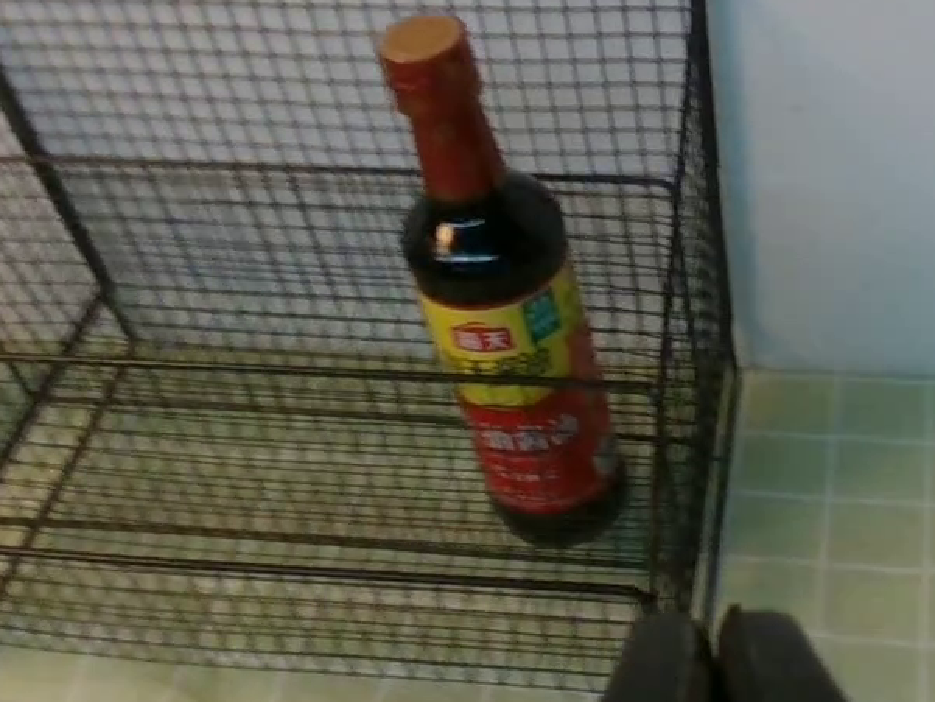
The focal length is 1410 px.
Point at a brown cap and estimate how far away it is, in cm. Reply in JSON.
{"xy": [423, 44], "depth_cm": 48.2}
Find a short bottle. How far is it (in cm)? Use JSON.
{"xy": [486, 223], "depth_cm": 52.1}
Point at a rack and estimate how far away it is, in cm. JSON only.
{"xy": [147, 391], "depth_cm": 80.4}
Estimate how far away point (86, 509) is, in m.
0.745
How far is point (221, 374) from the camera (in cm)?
80.6
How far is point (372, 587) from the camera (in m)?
0.683
